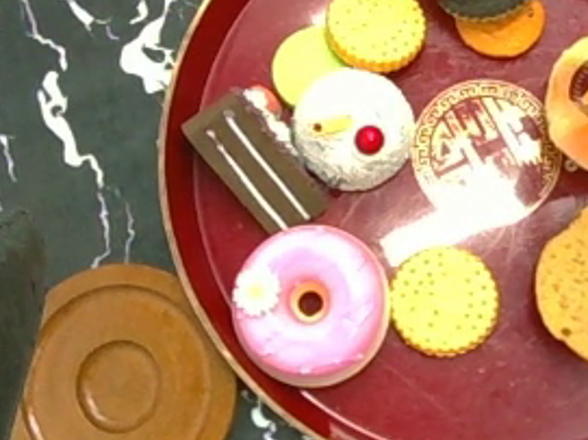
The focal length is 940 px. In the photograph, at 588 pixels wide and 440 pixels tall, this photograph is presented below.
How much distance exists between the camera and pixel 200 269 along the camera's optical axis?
0.434m

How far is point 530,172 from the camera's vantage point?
43.3 centimetres

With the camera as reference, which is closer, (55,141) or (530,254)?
(530,254)

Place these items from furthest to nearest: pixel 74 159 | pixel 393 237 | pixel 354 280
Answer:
pixel 74 159 > pixel 393 237 > pixel 354 280

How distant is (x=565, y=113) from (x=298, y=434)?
0.186 metres

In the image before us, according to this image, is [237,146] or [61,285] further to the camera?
[61,285]

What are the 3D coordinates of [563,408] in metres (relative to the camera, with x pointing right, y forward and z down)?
(0.118, 0.415, 0.081)

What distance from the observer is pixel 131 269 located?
44.3 cm

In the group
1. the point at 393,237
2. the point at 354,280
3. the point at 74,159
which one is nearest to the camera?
the point at 354,280

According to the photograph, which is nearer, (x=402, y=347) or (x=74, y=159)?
(x=402, y=347)

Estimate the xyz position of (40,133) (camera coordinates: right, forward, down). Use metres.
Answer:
(-0.127, 0.474, -0.044)

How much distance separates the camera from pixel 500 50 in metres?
0.440

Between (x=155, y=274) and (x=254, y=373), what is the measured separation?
0.068 m

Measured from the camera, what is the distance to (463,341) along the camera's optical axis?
16.32 inches

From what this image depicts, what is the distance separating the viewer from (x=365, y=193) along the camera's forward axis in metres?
0.442

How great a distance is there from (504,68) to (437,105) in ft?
0.122

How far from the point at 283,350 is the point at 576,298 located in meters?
0.125

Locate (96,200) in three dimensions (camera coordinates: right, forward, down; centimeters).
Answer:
(-9.6, 46.4, -1.0)

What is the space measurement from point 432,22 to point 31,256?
0.339 meters

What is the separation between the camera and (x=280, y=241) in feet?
1.360

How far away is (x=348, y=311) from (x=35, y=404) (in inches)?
5.91

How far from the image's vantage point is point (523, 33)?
1.441 ft

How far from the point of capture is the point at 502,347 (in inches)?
16.62
